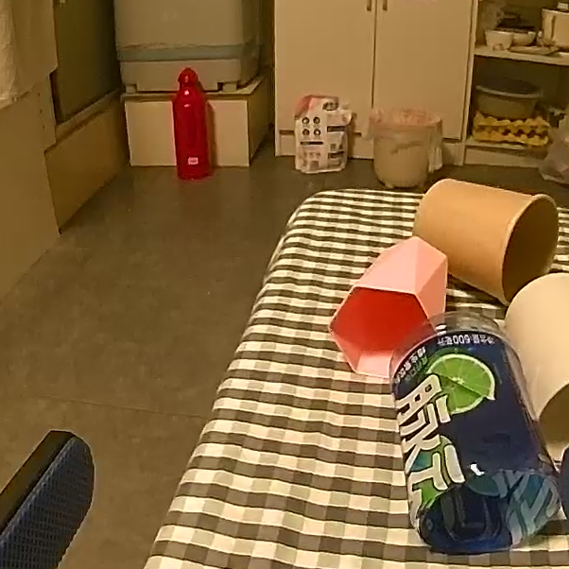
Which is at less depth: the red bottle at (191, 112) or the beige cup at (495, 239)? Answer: beige cup
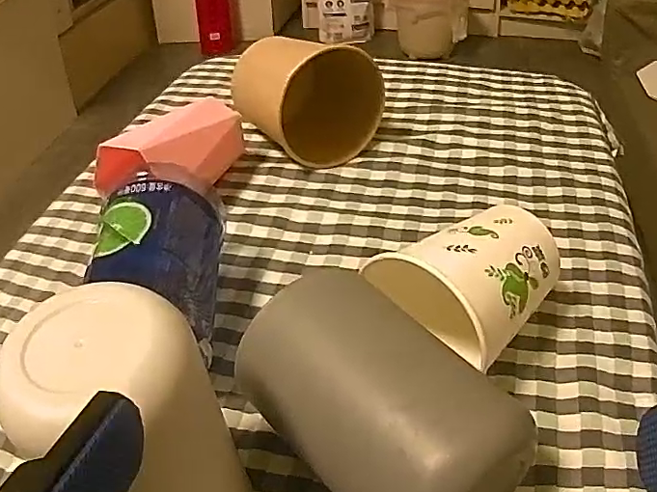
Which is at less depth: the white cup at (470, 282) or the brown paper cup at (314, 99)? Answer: white cup
